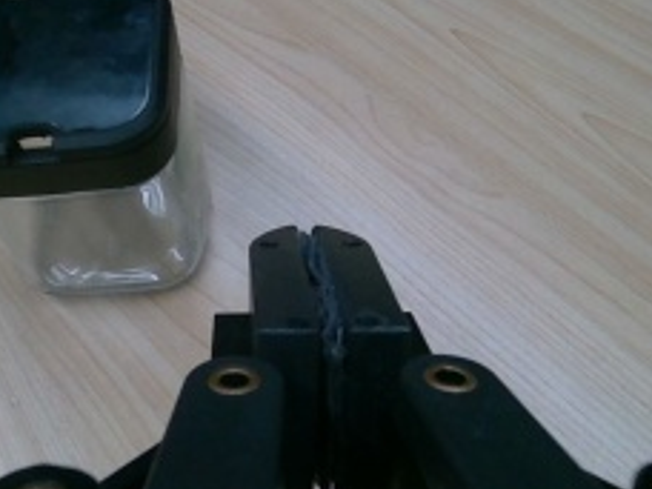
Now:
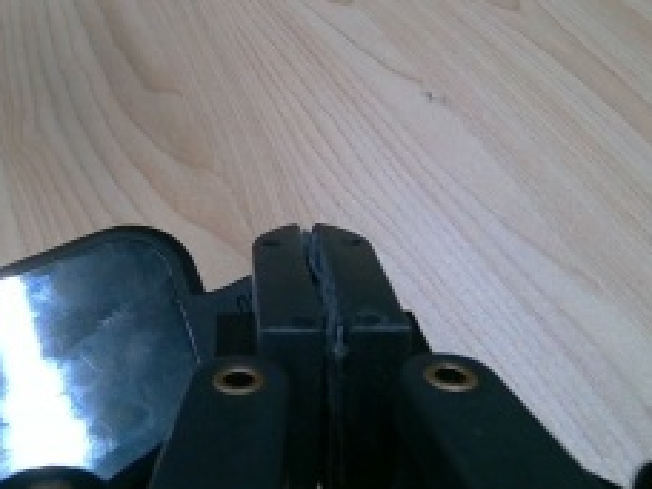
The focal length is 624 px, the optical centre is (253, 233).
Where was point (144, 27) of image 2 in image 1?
out of view
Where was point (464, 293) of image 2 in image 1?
[221, 69]
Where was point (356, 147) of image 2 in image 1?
hidden
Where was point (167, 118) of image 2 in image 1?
out of view
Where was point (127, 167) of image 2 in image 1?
out of view
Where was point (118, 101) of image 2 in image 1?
out of view
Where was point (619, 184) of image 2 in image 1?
out of view
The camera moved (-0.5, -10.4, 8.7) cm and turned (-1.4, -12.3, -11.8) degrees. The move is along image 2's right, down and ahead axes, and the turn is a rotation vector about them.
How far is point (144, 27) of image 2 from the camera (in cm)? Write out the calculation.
Match in image 1: out of view, so can't triangulate
Depth by eye ≈ 31.8 cm
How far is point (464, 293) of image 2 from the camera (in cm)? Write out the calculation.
Match in image 1: (221, 69)
Lens distortion: small
Without the rotation = (221, 69) rotated by (1.4, 12.3, 11.8) degrees = (392, 60)
Parallax in y = 60 − 293 = -233 px
Pixels from centre = 60 − 233 = -173 px
Depth = (focal length × move down − pixels from centre × move ahead) / parallax = (624 × (-10.4) − (-173) × 8.7) / (-233) = (-6489.6 − (-1505.1)) / (-233) = -4984.5 / (-233) = 21.4 cm
